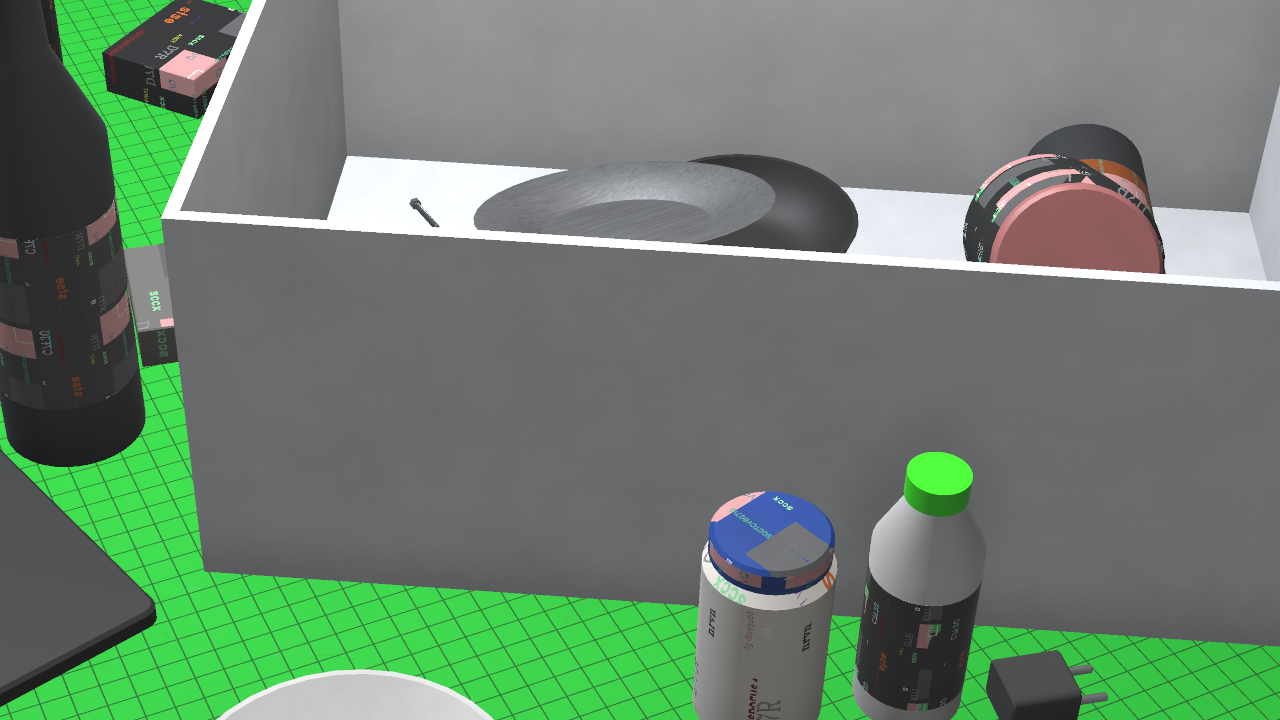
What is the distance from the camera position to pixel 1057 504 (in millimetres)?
1075

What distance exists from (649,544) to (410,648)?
0.426 feet

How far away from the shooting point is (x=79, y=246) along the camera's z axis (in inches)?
44.20

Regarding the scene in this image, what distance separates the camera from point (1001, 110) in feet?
4.577

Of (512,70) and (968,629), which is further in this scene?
(512,70)

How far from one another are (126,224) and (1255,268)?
0.705 meters

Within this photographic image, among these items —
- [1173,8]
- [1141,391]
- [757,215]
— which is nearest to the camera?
[1141,391]

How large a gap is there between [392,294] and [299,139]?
290 mm

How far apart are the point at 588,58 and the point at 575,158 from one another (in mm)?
75

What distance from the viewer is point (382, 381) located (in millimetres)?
1056

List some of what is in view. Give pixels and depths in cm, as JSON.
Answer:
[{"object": "box", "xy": [174, 56], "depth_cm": 148.5}, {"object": "bottle", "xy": [920, 596], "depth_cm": 101.4}]

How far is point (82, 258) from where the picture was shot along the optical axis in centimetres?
112.8

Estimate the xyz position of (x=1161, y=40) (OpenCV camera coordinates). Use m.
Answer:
(0.320, -0.196, 1.357)

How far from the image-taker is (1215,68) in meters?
1.367

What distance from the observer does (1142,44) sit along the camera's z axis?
136.0 centimetres

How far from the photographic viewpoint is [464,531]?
1112 millimetres

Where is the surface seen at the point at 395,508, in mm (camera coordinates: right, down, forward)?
(-122, 74, 1105)

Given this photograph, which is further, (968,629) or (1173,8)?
(1173,8)
